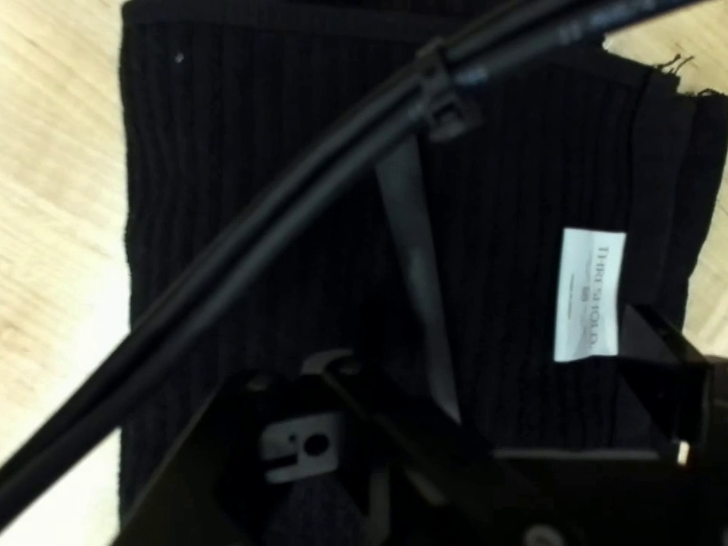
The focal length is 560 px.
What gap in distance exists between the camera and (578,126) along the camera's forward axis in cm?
16.0

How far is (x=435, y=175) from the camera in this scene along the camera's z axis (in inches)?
6.13

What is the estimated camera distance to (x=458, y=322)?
161mm

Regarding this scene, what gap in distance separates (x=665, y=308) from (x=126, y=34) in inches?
7.19

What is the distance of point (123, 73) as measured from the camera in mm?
158

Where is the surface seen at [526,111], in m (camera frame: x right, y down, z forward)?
(0.047, -0.047, 0.157)

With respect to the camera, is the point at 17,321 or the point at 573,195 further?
the point at 17,321

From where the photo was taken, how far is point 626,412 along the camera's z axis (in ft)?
0.566

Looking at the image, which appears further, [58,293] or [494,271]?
[58,293]

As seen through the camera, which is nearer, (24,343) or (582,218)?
(582,218)

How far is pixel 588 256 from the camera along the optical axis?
0.164 m

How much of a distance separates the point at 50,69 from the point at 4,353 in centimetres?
9.5

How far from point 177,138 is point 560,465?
0.124 m

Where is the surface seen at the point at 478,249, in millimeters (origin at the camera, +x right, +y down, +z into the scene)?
(33, -7, 158)

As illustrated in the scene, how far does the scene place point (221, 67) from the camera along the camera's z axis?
148 mm

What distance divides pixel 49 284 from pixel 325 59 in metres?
0.122

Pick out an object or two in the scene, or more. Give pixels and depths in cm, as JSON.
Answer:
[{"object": "black cloth", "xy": [506, 227], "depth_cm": 15.8}]

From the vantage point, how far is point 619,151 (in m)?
0.164
